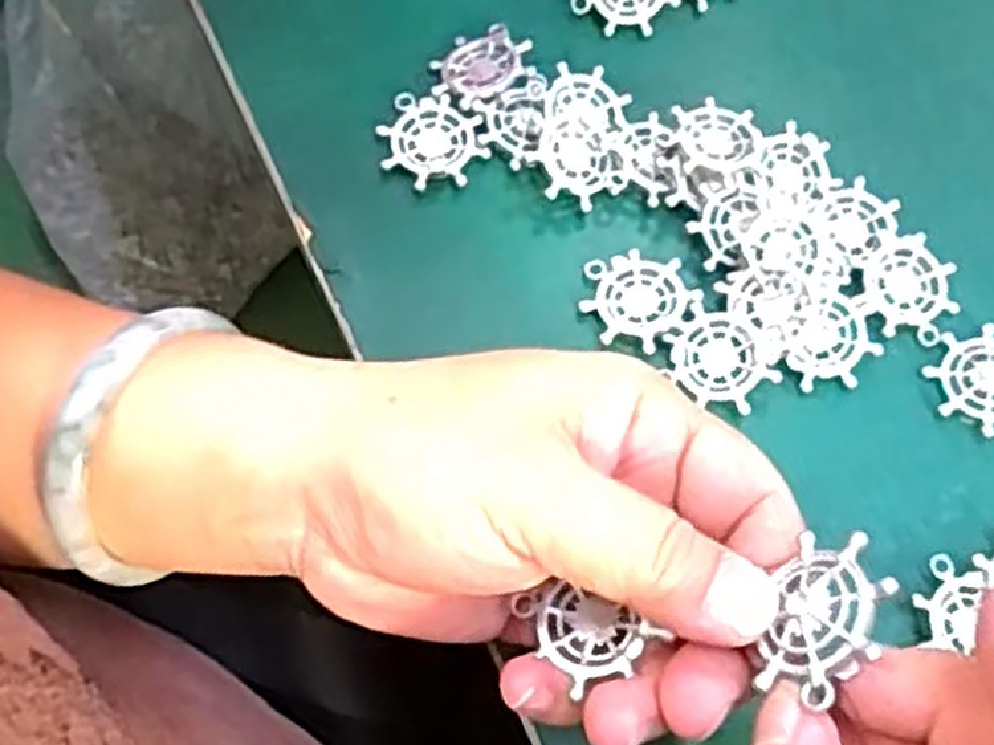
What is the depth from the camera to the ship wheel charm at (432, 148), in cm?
32.4
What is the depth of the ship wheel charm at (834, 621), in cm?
19.6
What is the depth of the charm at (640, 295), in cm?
30.7
